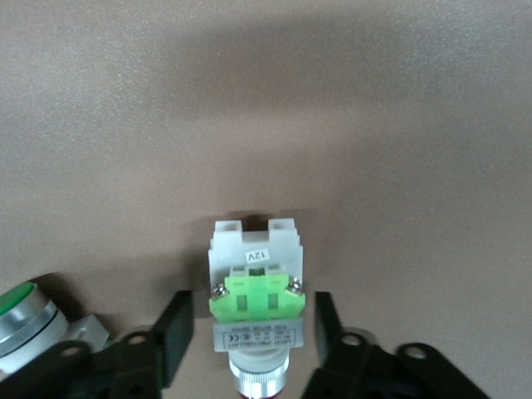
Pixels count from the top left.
the green-capped button at (10, 299) in-plane end effector correction (inches; count right and down as positive) = -4, -1
the green-capped button at (10, 299) depth (inches) = 5
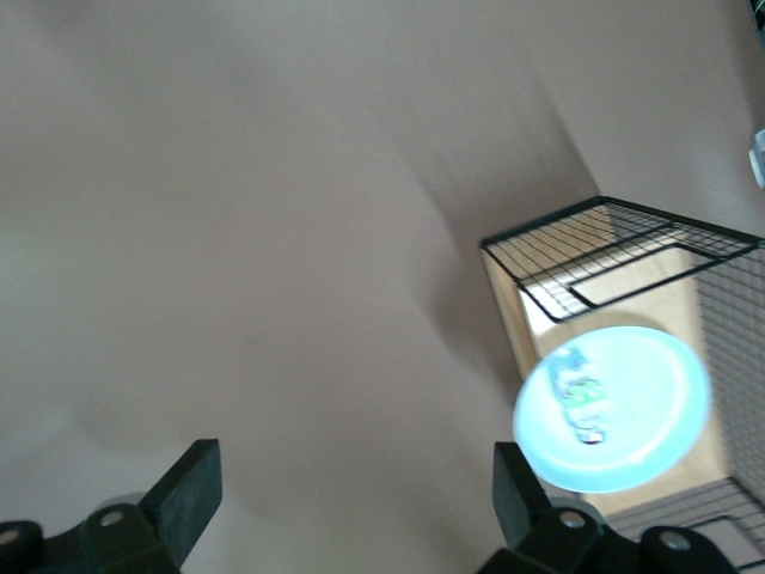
the pale blue plate at (641, 401) depth (inches) = 18
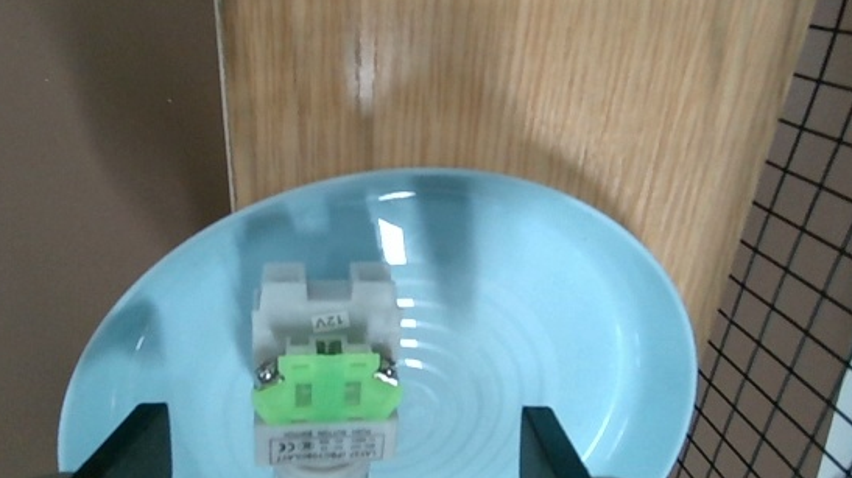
the pale blue plate at (536, 305) depth (inches) = 7
